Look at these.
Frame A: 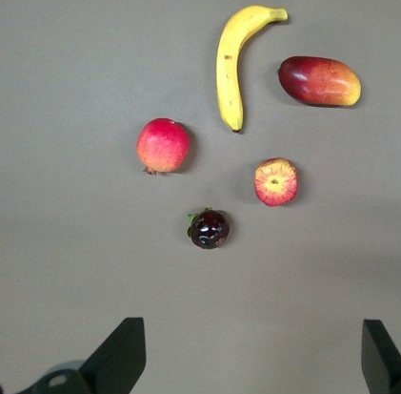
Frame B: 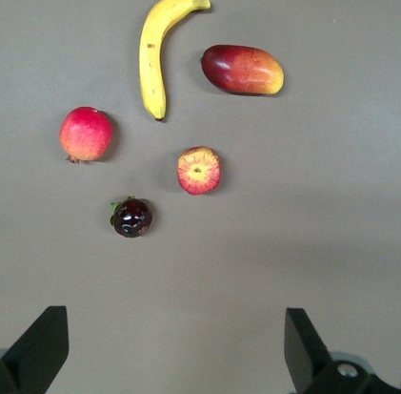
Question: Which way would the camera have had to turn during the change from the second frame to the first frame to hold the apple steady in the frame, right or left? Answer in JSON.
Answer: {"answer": "right"}

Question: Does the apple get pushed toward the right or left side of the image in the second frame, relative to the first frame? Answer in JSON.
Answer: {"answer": "left"}

